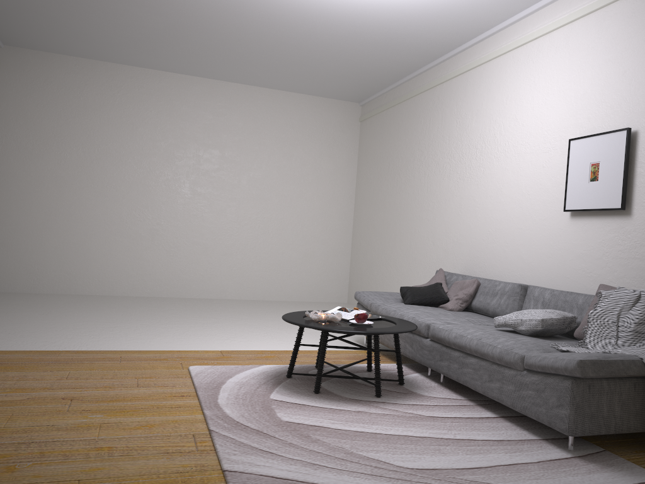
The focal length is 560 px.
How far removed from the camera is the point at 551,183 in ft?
15.3

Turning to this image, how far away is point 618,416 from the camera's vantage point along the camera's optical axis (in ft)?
9.38

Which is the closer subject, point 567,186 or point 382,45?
point 567,186

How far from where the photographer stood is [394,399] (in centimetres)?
353

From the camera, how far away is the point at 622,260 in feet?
12.9

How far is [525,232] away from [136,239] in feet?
17.7

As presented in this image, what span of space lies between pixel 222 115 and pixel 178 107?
0.63m

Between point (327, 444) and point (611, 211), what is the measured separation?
2.72 metres

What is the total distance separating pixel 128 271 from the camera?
7.85 meters

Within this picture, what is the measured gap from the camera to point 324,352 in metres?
3.57

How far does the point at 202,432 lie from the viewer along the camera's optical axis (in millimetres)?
2754

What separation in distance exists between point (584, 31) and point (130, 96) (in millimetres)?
5951

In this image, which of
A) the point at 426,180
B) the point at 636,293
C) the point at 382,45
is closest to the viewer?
the point at 636,293

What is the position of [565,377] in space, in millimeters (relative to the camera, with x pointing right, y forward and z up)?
(1117, 2817, -679)

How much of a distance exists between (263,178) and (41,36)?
3347 mm

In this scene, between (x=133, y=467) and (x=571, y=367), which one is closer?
(x=133, y=467)

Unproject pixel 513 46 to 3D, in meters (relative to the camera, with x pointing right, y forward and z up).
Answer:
(1.58, 5.25, 1.84)

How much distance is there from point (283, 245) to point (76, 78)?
12.0 feet

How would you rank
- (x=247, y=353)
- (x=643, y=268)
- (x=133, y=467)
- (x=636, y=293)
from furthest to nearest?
(x=247, y=353) → (x=643, y=268) → (x=636, y=293) → (x=133, y=467)

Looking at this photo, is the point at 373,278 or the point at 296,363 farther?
the point at 373,278

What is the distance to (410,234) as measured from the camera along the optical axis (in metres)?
7.05

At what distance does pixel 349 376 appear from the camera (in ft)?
12.8

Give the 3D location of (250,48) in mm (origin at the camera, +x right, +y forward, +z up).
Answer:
(-1135, 6698, 2325)
